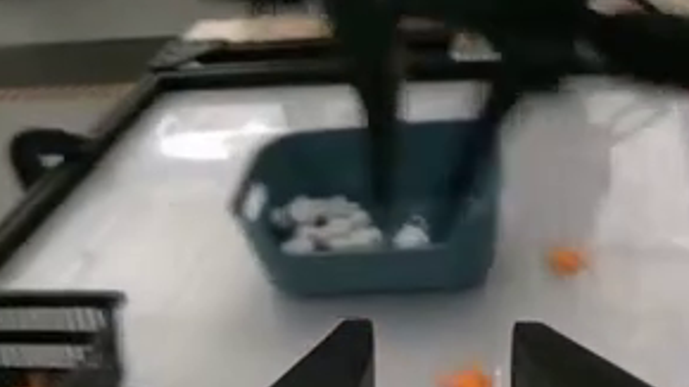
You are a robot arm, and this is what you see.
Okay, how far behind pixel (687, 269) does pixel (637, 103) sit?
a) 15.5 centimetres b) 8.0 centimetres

a) 15.5 centimetres

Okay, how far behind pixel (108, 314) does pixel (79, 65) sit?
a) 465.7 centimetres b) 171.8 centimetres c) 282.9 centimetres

c) 282.9 centimetres

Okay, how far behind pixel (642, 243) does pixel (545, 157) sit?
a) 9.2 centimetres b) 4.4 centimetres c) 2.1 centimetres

a) 9.2 centimetres

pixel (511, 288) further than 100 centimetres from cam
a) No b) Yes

a) No

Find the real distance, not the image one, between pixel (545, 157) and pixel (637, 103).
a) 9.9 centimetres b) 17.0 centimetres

a) 9.9 centimetres

